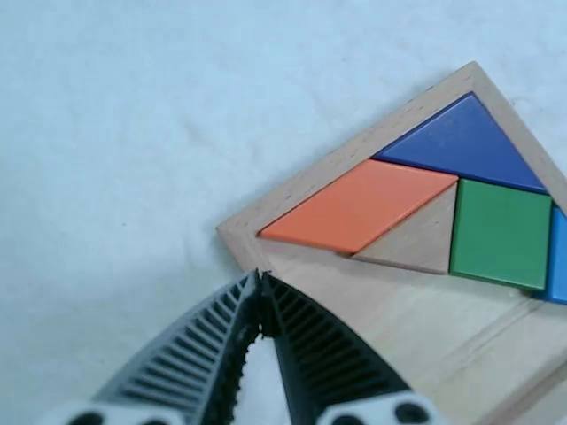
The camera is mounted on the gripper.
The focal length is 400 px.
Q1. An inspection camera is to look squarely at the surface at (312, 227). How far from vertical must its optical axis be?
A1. 2 degrees

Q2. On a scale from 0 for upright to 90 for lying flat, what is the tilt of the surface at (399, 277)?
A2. 85 degrees

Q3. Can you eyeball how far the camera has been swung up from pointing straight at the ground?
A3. 10 degrees

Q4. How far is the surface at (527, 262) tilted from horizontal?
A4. 1 degree

